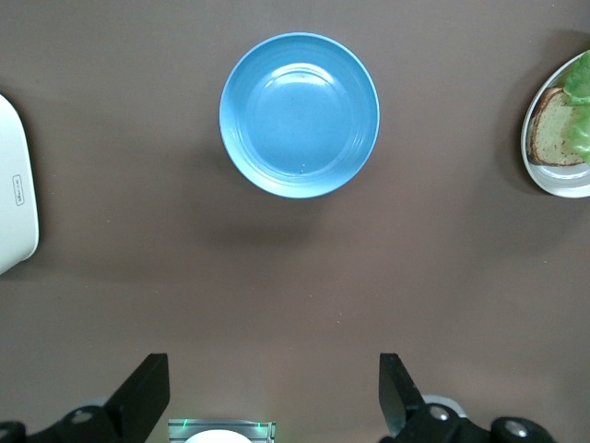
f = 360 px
i need the depth for the spot at pixel (210, 354)
Reply in plain English.
Answer:
I'd estimate 0.599 m.
So how far away from us is the spot at pixel (150, 165) in this picture? Reply in plain English.
Answer:
I'd say 0.476 m.
Let me know the depth of the spot at pixel (287, 342). Reply in plain English.
Answer:
0.600 m from the camera.
The spot at pixel (400, 229) is how far from the camera? Reply in plain English.
Answer:
It's about 0.536 m away.
Length of the straight line joining the spot at pixel (206, 249) and the spot at pixel (150, 165)? Reply in plain English.
Answer:
roughly 0.141 m
What margin of depth does the spot at pixel (568, 372) have over the spot at pixel (206, 249)? Reply in plain English.
Answer:
Depth difference is 0.142 m.
How far off is the spot at pixel (198, 367) from whoever took this picture? Reply in plain English.
Answer:
0.608 m.
